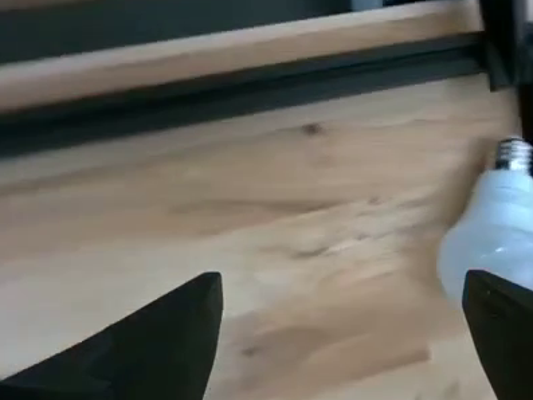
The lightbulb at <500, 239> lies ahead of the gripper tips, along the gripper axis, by 4 inches.
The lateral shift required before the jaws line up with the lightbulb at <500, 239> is 3 inches to the right.
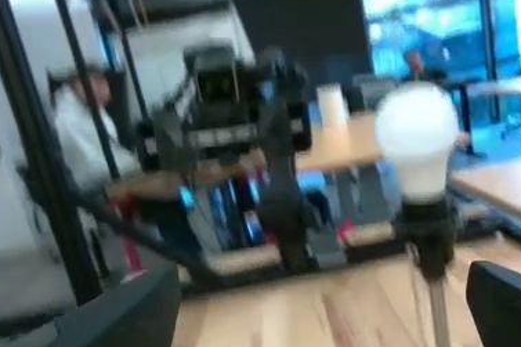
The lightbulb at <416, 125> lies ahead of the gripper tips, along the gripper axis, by 8 inches.
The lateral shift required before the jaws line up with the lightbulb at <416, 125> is 3 inches to the right.
